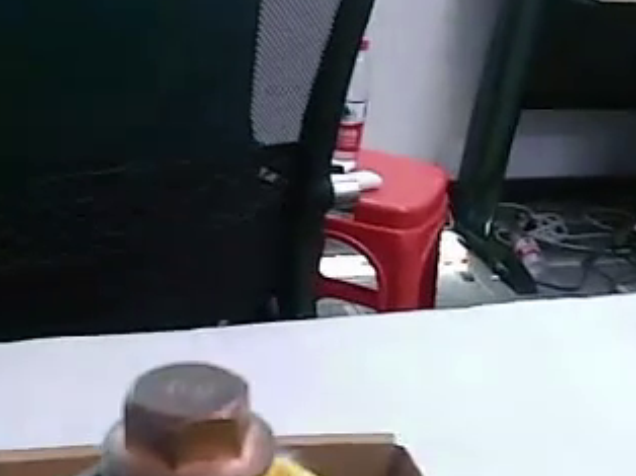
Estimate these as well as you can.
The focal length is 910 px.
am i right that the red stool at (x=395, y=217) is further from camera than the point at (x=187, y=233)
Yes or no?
Yes.
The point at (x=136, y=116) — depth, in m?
0.711 meters.
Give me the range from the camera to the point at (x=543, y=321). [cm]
58.4 centimeters.
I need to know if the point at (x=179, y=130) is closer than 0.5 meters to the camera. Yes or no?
No.
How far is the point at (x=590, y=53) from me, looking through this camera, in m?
2.157 meters.
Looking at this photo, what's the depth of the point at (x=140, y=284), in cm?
77.8 centimeters.
